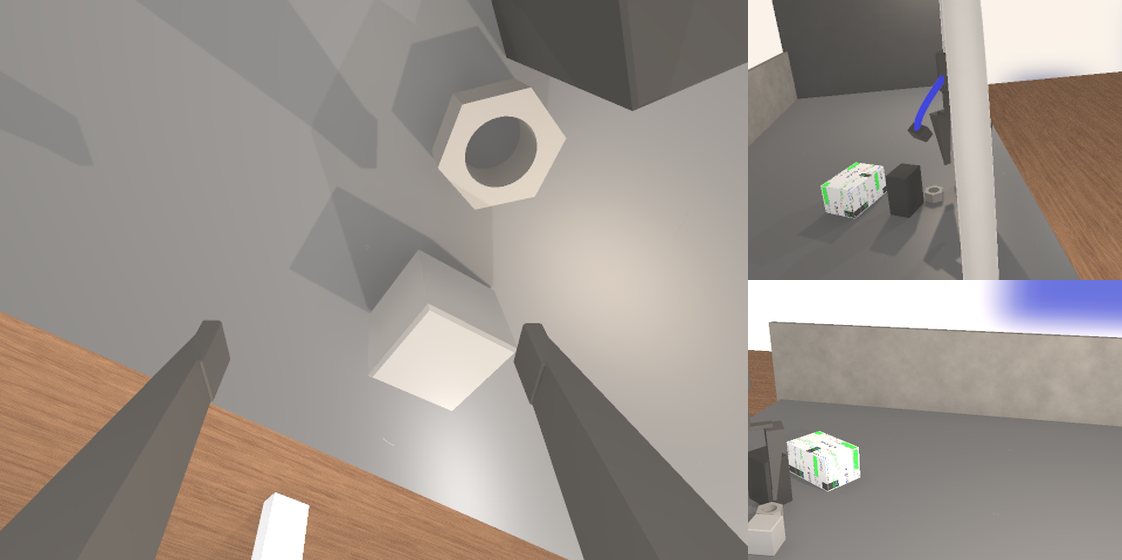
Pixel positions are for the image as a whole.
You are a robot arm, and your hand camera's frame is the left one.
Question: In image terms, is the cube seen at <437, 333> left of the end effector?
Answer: No.

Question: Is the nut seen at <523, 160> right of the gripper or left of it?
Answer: right

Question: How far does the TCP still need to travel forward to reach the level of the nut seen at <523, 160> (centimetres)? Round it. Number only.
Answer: 5

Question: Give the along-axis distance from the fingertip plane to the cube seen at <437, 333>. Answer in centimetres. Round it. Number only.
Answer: 2

